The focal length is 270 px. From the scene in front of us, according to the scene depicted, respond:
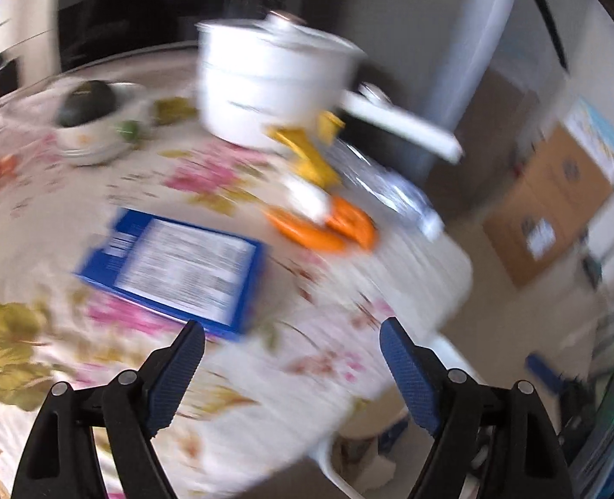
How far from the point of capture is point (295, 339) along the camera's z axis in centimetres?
21.1

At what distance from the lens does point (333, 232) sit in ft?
0.940

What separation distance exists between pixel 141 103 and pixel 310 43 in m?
0.246

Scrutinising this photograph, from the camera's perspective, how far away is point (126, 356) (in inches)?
6.47

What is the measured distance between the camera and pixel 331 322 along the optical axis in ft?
0.750

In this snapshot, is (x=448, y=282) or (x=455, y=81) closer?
(x=448, y=282)

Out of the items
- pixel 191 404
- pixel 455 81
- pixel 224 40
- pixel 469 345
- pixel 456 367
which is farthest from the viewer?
pixel 469 345

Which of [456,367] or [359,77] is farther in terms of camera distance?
[359,77]

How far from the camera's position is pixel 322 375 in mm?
196

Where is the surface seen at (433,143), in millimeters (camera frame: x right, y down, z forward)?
(201, -167, 361)

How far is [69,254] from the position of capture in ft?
0.641

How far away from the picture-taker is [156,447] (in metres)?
0.129

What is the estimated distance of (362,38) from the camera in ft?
1.450

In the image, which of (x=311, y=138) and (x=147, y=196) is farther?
(x=311, y=138)

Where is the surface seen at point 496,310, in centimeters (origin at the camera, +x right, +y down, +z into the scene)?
(64.3, 20.1, 71.2)

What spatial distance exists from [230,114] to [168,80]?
25.3 centimetres

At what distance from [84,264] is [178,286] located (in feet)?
0.313

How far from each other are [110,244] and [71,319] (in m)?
0.082

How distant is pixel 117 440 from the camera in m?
0.041

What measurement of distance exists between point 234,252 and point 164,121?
0.323m

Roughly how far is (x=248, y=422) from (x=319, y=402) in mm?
58

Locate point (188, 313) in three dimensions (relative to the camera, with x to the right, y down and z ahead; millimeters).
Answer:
(-87, 47, 178)

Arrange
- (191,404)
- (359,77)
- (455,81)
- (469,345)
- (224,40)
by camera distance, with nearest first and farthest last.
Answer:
(191,404), (224,40), (455,81), (359,77), (469,345)
